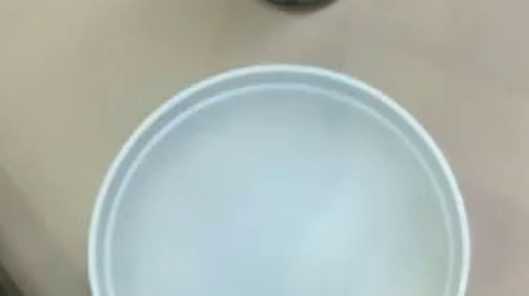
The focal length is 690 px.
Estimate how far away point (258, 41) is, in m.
0.262
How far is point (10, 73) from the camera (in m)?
0.276
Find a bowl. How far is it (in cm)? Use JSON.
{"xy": [279, 243], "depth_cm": 24.1}
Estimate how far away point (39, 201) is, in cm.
26.2
